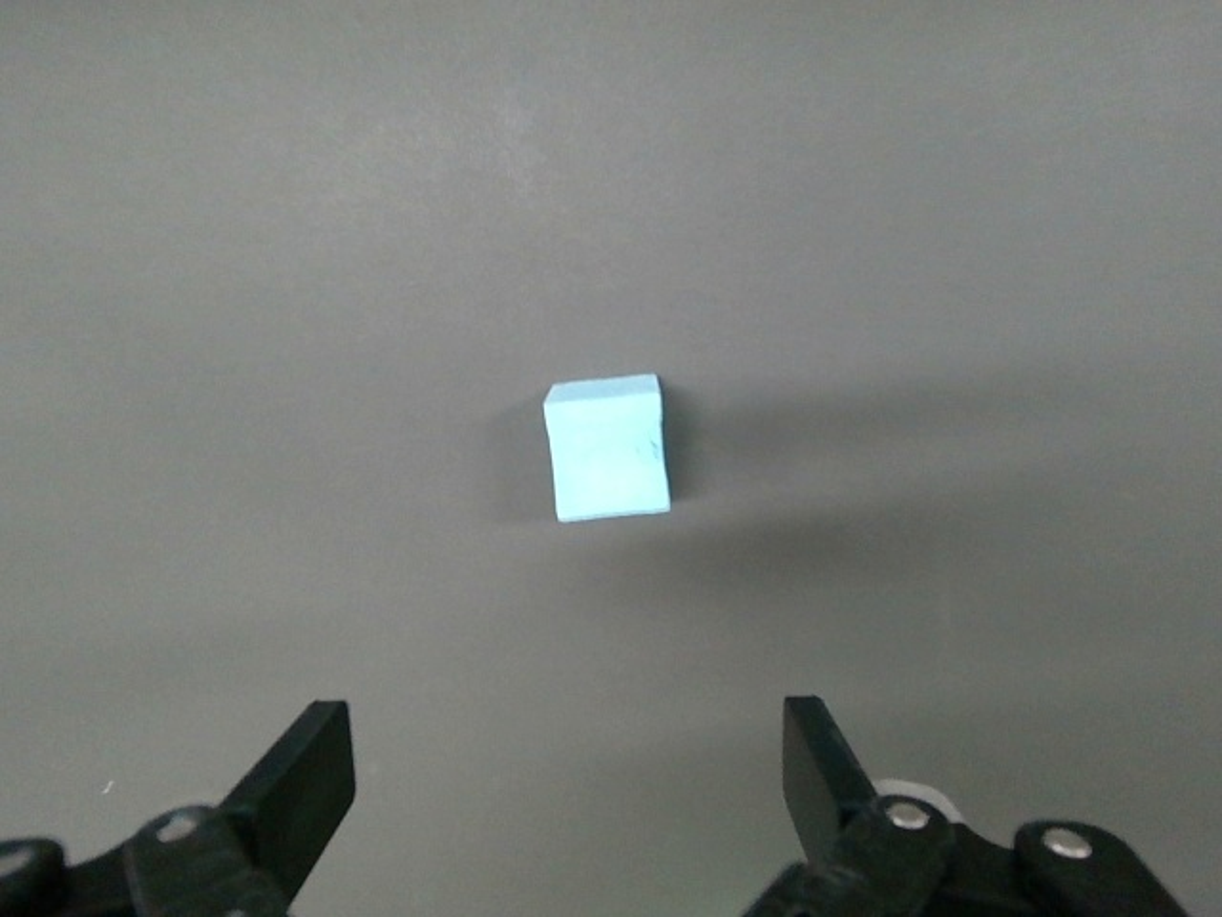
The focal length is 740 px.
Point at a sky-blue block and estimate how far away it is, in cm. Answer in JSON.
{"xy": [604, 421], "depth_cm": 36.4}
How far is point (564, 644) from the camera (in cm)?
46.3
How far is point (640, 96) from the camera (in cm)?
38.0
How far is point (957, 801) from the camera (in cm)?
48.4
